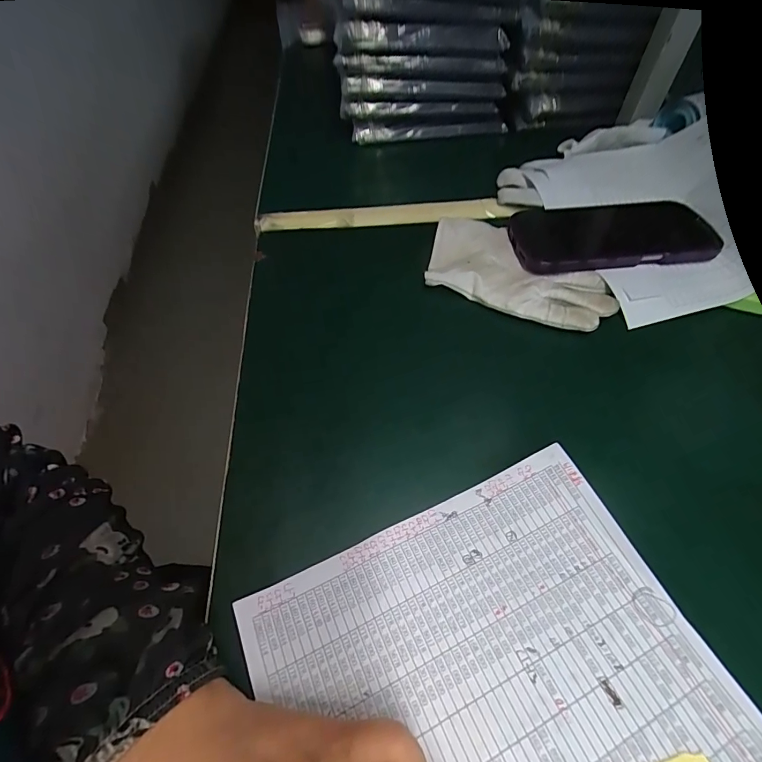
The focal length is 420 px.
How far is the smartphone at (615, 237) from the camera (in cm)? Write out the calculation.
Edges: (511, 246), (719, 235)
Real size across the view ≈ 18.4 cm
Size in pixels = √((719 − 511)² + (246 − 235)²) = 208 px
Distance = focal length × real size / size in pixels = 420 × 18.4 / 208 = 37.2 cm
